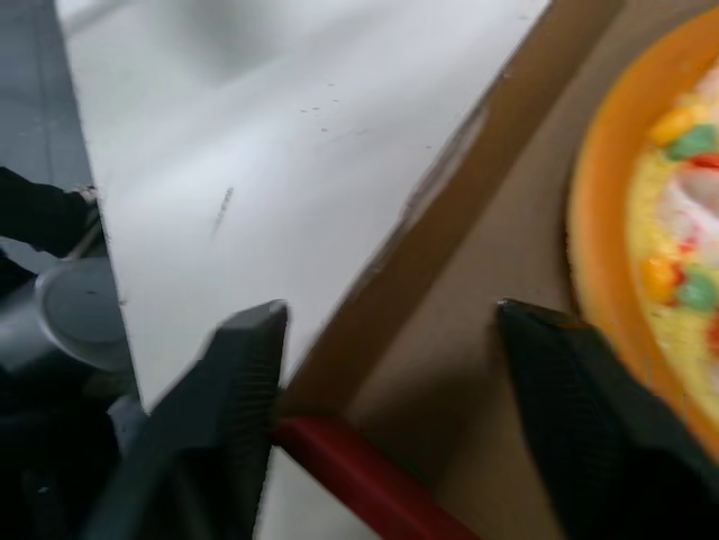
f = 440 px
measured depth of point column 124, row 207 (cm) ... 17
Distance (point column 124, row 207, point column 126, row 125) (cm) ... 4
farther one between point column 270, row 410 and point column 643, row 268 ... point column 643, row 268
